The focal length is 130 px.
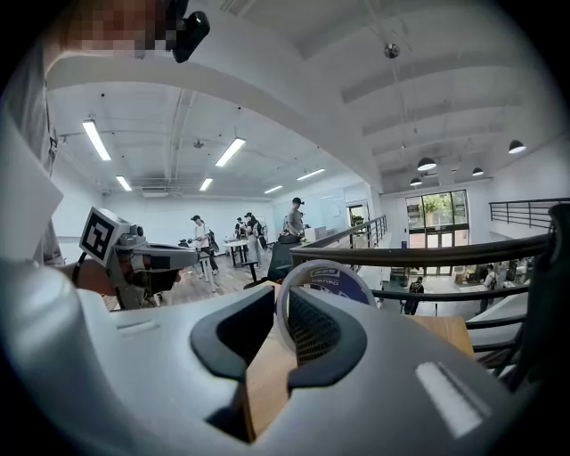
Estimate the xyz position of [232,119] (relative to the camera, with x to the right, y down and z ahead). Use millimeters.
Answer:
(-1207, -2379, 2489)

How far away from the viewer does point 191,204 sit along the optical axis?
5.14 m

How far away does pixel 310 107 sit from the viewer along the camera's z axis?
47.26 inches

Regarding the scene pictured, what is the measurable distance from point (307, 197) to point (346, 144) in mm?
3884

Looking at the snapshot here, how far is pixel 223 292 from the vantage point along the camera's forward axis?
2422 millimetres

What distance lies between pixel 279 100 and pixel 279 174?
17.187 ft

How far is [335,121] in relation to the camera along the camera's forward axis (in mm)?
1737

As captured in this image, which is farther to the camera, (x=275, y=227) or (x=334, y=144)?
(x=275, y=227)

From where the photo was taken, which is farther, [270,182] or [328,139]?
[270,182]

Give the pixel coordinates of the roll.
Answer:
[333, 283]

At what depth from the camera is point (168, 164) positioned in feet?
10.64

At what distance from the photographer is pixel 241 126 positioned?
9.216 feet

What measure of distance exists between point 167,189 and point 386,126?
26.219 feet

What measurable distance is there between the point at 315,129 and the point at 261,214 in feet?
16.93

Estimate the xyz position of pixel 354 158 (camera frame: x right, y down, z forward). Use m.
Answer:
(1.271, -1.228, 2.188)

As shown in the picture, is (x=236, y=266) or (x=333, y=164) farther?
(x=333, y=164)

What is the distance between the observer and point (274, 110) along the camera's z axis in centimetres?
96.3

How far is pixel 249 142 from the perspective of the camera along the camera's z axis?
11.443 ft
